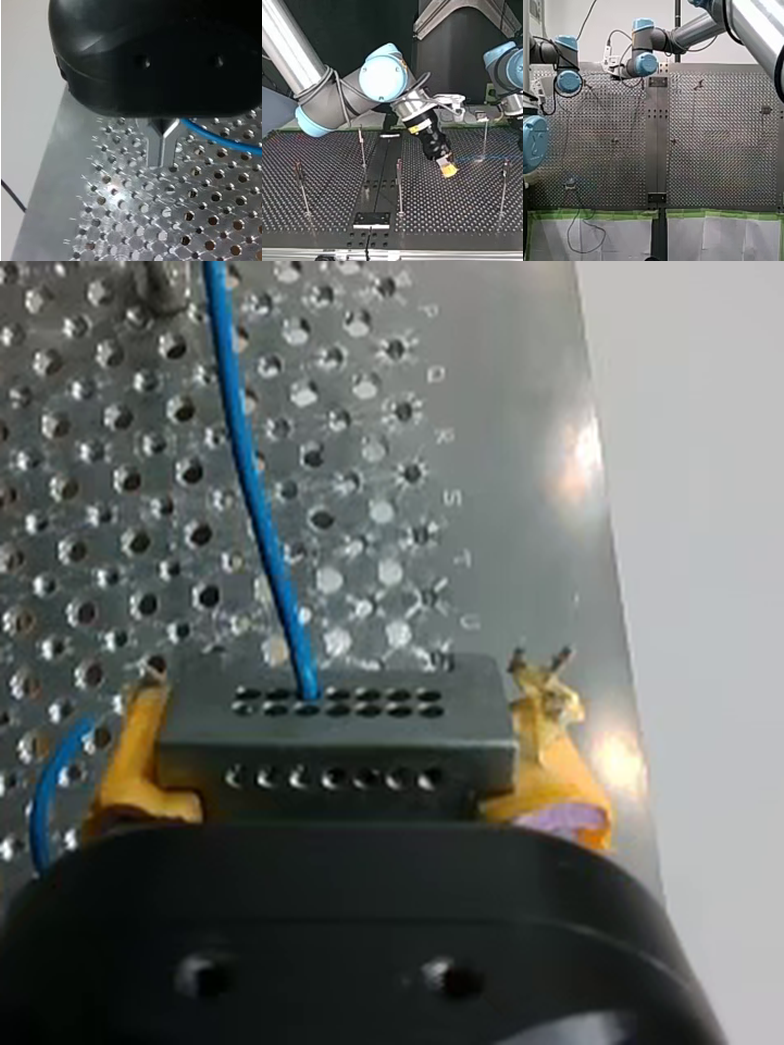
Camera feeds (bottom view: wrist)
Operator: How far off is the dark connector near (332, 710) from whoever took this picture? (in millimeters)
Robot: 122 mm
Operator: Work out how far the spot at pixel (210, 690) is from the camera's viewpoint. (in millimeters)
Robot: 124 mm
Operator: Which has more distance from the camera: the spot at pixel (242, 684) or the spot at pixel (671, 331)?
Robot: the spot at pixel (671, 331)
Operator: Say the depth of the spot at pixel (625, 298). (in millimeters)
Robot: 329 mm
Operator: Please tell me the depth of the spot at pixel (720, 889) as seen from the camera. (in millimeters)
Robot: 327 mm
